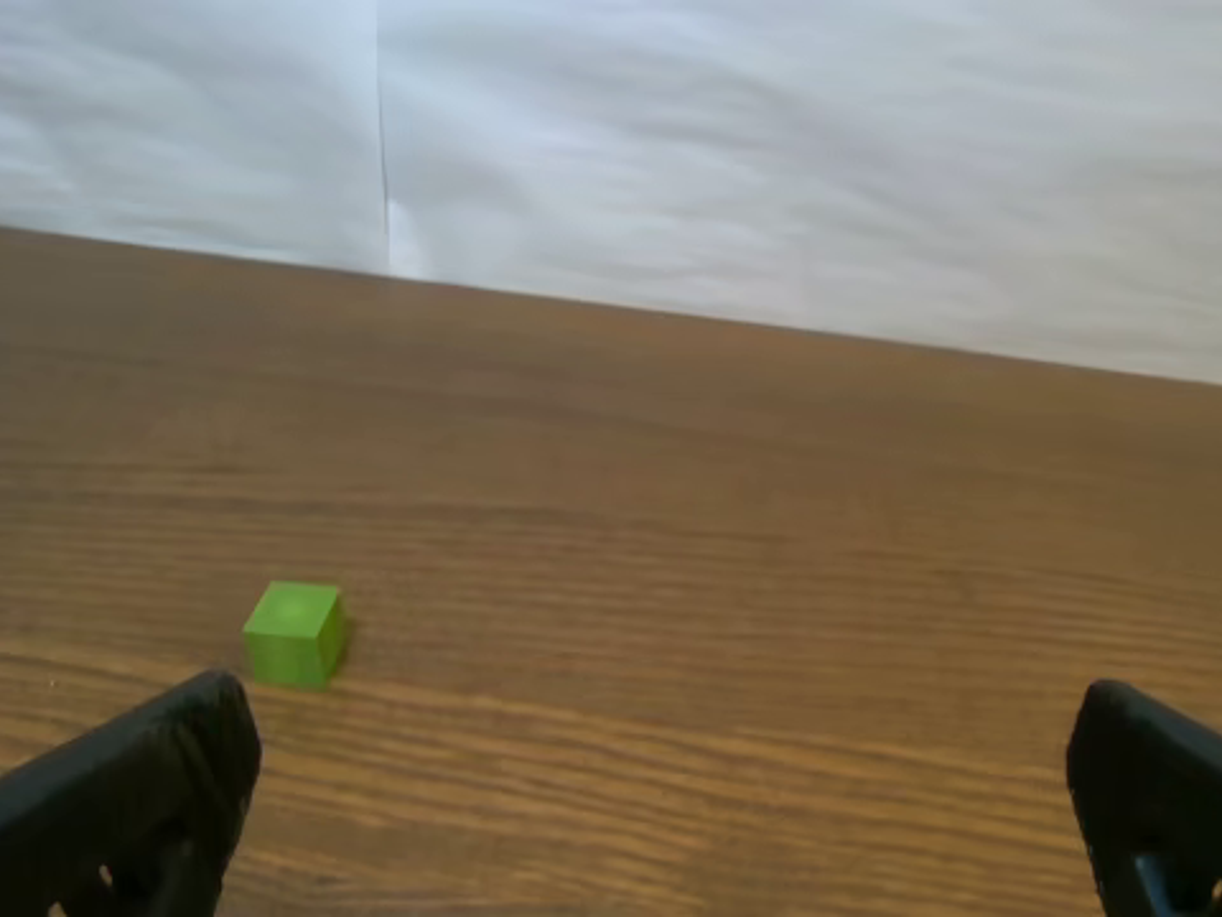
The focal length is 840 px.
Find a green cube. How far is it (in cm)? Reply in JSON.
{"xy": [296, 632], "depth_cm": 29.9}
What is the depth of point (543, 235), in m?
0.616
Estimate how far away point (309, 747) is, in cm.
28.2
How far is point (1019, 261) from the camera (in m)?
0.601
